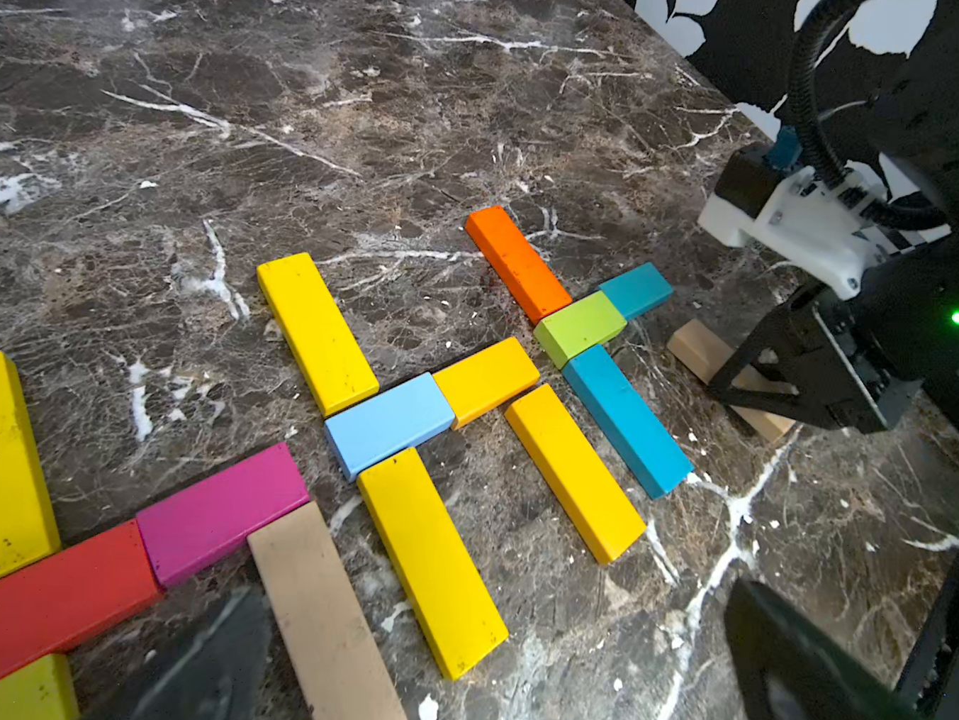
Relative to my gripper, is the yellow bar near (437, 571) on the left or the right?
Left
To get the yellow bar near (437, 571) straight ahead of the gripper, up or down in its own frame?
Down
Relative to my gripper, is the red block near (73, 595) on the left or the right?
Left
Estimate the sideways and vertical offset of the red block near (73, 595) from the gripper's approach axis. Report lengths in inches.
Left: 5.9 in, down: 2.7 in
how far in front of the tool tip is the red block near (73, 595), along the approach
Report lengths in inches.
2.0 in
